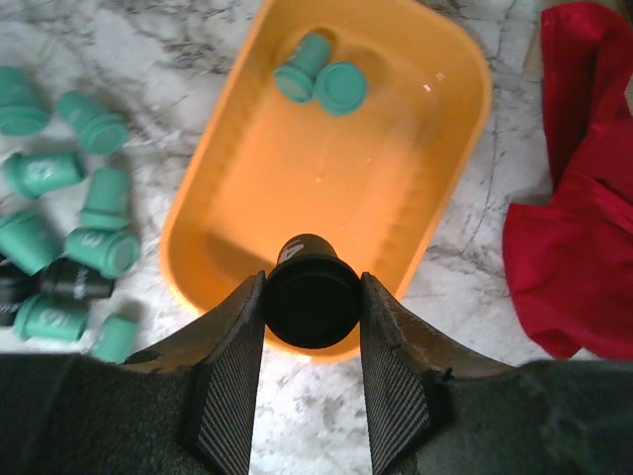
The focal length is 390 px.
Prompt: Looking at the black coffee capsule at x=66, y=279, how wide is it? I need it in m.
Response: About 0.027 m, judging by the image.

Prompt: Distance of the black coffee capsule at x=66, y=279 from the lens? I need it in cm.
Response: That's 28.5 cm.

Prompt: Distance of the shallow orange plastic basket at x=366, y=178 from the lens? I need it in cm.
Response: Around 31.8 cm.

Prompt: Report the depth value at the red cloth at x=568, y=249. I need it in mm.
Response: Depth: 311 mm.

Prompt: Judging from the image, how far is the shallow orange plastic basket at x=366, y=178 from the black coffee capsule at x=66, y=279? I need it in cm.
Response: About 24.2 cm apart.

